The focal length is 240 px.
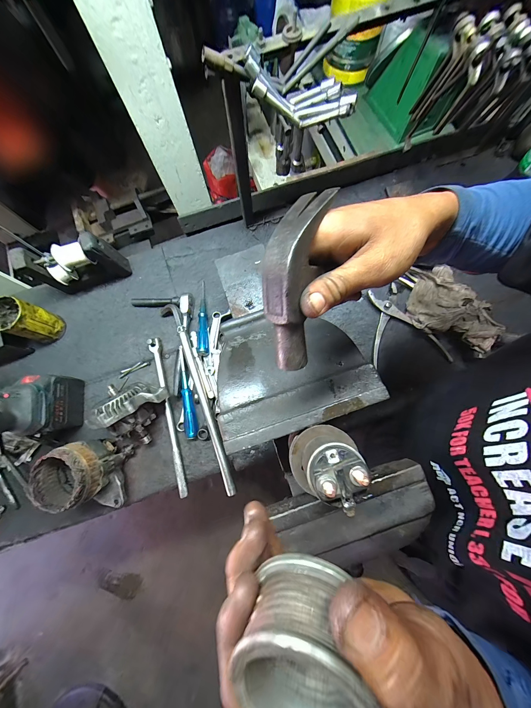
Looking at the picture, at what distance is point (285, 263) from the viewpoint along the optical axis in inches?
6.34

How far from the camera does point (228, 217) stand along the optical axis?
64.4cm

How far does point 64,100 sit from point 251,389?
2163mm

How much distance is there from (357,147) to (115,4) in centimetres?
69.5

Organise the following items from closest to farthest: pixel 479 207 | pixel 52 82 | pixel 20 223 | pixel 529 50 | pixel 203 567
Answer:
pixel 479 207, pixel 529 50, pixel 20 223, pixel 203 567, pixel 52 82

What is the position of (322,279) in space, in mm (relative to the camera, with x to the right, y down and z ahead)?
(41, -54, 176)

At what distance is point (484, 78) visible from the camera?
39.9 cm

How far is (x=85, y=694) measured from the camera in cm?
111.0

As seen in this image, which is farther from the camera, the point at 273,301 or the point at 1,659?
the point at 1,659

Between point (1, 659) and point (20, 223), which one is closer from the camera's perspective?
point (20, 223)

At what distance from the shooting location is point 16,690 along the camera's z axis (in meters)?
1.127

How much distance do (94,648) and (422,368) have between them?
1.948 metres

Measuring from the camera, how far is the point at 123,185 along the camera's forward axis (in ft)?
5.706

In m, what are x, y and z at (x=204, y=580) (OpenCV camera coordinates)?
(-0.283, 1.052, 1.138)

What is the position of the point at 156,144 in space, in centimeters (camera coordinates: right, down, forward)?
(-25.0, -48.0, 56.1)

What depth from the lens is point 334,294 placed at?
0.174 metres

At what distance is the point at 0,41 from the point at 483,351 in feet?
7.502

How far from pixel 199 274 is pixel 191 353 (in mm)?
224

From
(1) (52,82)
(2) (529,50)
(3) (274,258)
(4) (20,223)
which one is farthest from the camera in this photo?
(1) (52,82)

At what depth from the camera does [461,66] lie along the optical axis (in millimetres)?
384

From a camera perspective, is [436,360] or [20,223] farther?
[20,223]

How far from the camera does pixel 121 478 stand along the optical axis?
505 mm

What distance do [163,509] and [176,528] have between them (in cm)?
10.8
